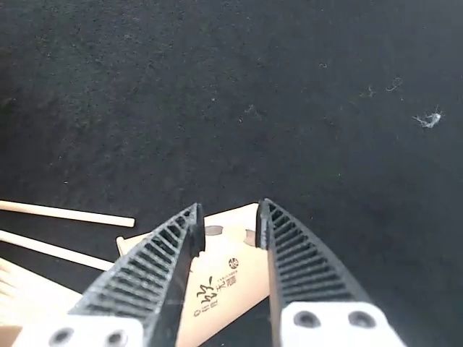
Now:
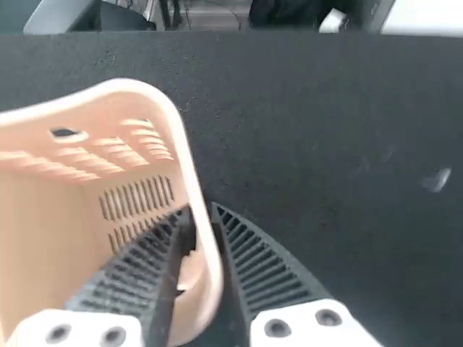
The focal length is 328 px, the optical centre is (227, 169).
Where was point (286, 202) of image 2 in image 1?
[293, 104]
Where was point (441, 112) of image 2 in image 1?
[454, 60]
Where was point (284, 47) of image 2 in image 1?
out of view
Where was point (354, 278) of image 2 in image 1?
[337, 183]
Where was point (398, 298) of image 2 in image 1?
[370, 207]
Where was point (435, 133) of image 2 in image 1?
[443, 77]
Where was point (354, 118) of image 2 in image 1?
[376, 44]
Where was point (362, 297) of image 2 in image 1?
[339, 199]
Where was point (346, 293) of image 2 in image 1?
[327, 193]
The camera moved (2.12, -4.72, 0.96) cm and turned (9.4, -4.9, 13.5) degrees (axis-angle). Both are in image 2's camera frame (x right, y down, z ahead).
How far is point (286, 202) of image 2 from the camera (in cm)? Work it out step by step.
Same point in image 1: (293, 104)
Lens distortion: small
With the camera's turn undone = (293, 104) rotated by (-9.4, 4.9, -13.5) degrees = (310, 141)
Parallax in y = 141 - 202 = -61 px
Pixels from centre = 141 - 169 = -28 px
Depth = (focal length · move down - pixels from centre · move ahead) / parallax = (328 · (-4.72) - (-28) · 0.96) / (-61) = (-1548.16 - (-26.88)) / (-61) = -1521.28 / (-61) = 24.9 cm
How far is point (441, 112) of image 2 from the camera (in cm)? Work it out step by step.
Same point in image 1: (454, 60)
Lens distortion: small
With the camera's turn undone = (454, 60) rotated by (-9.4, 4.9, -13.5) degrees = (457, 59)
Parallax in y = 59 - 112 = -53 px
Pixels from centre = 59 - 169 = -110 px
Depth = (focal length · move down - pixels from centre · move ahead) / parallax = (328 · (-4.72) - (-110) · 0.96) / (-53) = (-1548.16 - (-105.6)) / (-53) = -1442.56 / (-53) = 27.2 cm
